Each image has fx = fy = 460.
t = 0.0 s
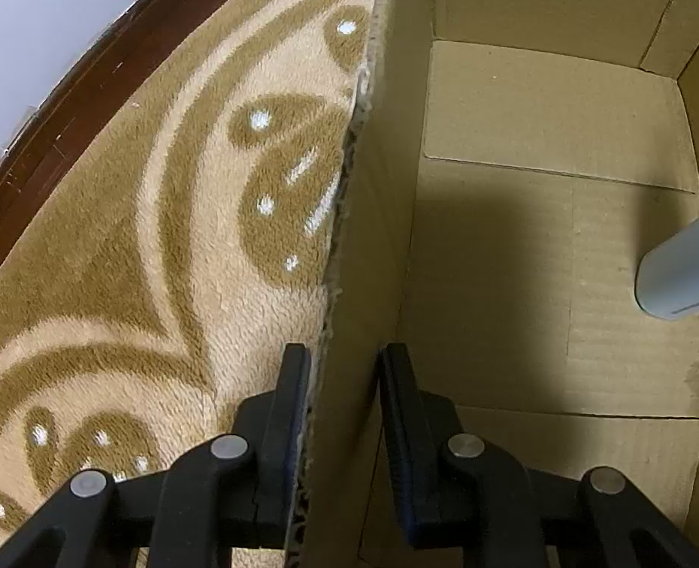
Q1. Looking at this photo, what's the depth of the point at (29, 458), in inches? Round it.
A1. 8in

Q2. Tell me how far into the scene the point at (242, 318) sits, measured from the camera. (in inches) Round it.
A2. 8in

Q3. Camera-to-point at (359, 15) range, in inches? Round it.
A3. 9in

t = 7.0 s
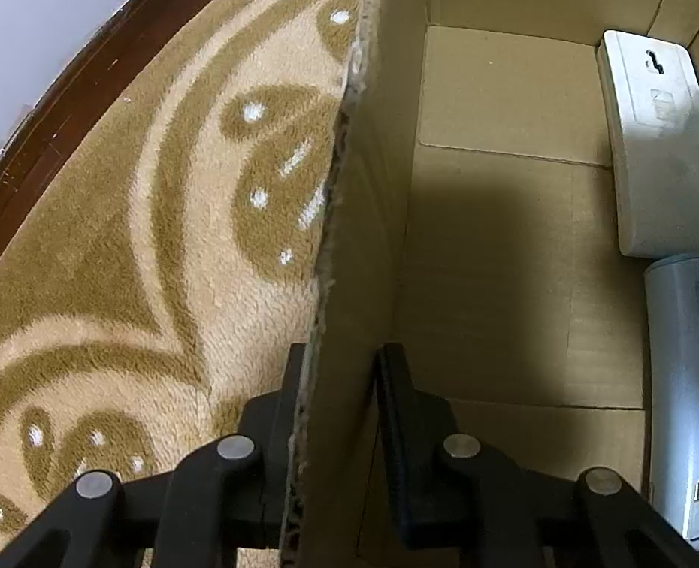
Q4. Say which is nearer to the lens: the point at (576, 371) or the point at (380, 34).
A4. The point at (380, 34)

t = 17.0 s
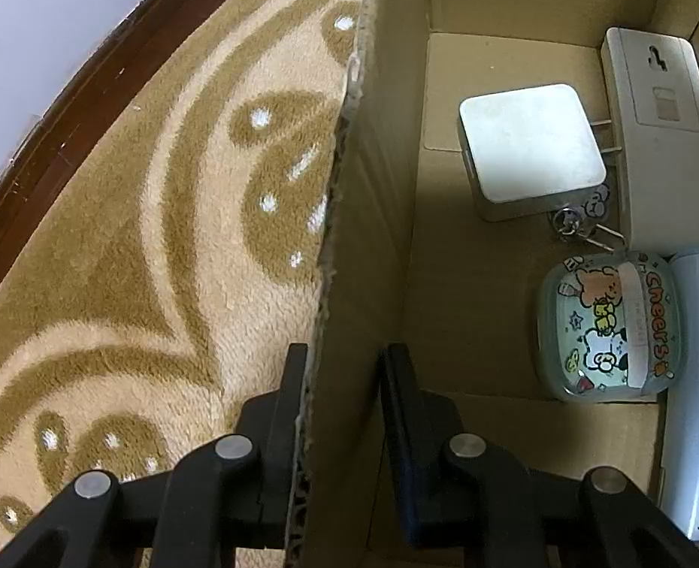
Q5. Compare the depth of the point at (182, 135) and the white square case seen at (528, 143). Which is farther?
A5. The point at (182, 135)

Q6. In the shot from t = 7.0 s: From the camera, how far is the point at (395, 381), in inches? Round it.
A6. 4in

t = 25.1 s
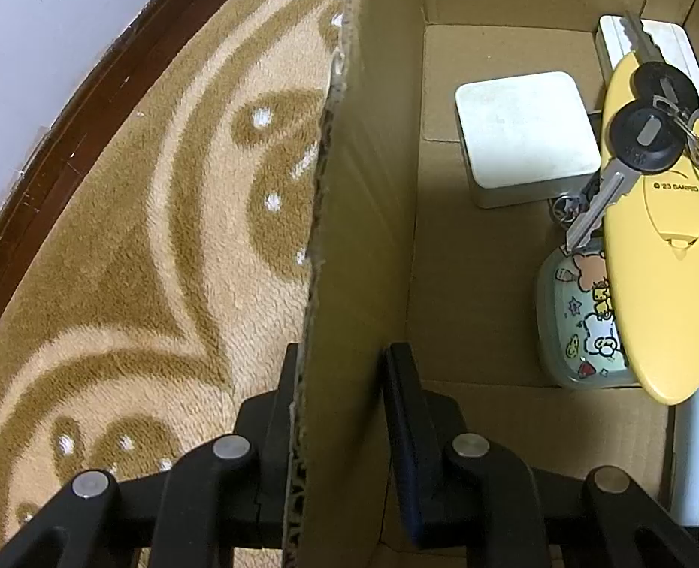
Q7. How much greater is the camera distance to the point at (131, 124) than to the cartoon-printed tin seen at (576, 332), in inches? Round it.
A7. 5in

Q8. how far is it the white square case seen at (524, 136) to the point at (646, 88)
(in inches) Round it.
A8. 2in

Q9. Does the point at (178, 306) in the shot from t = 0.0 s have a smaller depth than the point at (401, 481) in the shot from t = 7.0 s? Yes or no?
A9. No

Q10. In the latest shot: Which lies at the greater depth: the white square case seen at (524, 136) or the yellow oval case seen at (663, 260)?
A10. The white square case

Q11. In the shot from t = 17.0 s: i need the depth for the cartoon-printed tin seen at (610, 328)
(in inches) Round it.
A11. 5in

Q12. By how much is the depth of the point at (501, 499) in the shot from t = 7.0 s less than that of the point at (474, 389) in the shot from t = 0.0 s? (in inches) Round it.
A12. 4in

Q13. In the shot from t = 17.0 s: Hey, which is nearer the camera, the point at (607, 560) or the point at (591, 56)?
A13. The point at (607, 560)

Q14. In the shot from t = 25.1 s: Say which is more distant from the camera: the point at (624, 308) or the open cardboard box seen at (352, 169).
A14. The point at (624, 308)

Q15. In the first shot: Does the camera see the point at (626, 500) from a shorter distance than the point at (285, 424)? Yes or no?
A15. Yes

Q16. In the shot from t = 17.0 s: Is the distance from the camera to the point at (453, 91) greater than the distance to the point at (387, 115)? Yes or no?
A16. Yes

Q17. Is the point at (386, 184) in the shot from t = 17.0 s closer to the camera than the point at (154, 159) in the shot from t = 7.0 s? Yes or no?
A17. Yes

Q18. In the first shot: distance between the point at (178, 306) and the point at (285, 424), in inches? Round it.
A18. 6in

